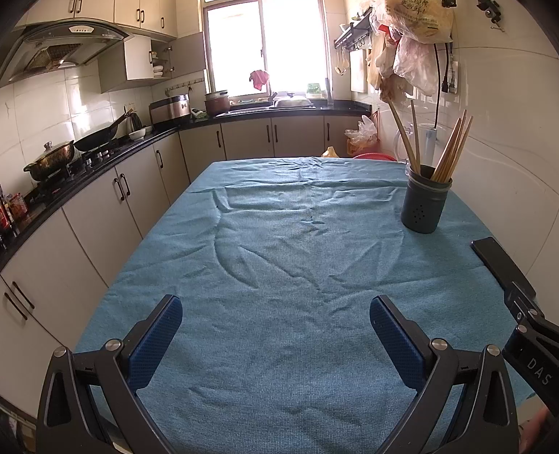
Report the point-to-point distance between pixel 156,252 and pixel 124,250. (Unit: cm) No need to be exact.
About 88 cm
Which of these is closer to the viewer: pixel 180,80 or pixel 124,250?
Pixel 124,250
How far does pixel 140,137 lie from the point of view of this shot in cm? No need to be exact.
About 125 cm
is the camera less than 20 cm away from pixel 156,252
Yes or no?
No
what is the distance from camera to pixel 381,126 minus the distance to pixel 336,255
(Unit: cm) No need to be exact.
About 87 cm
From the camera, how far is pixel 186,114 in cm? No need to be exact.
About 151 cm
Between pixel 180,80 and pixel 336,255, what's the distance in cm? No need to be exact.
About 227 cm
